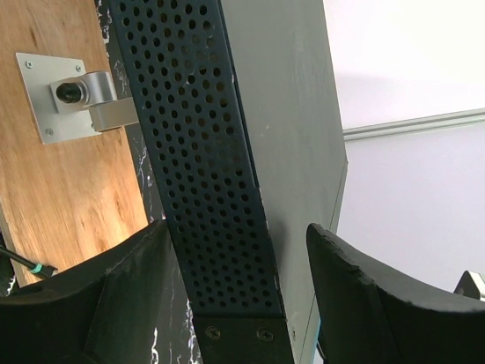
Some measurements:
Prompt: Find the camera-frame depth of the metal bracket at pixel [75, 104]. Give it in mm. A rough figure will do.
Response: around 394 mm

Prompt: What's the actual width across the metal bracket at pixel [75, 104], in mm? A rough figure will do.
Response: around 91 mm

